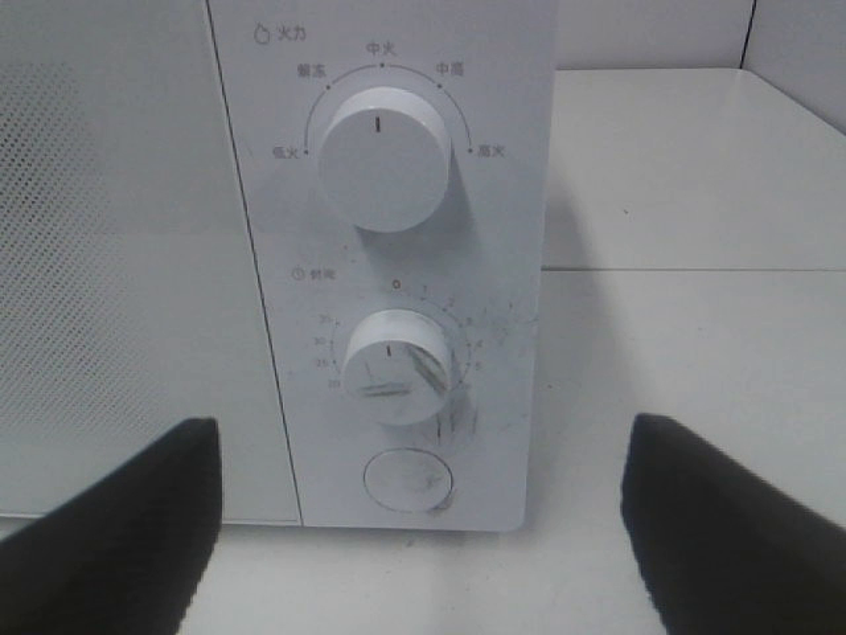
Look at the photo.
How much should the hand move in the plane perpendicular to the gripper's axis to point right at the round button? Left 0.4 cm, down 9.2 cm
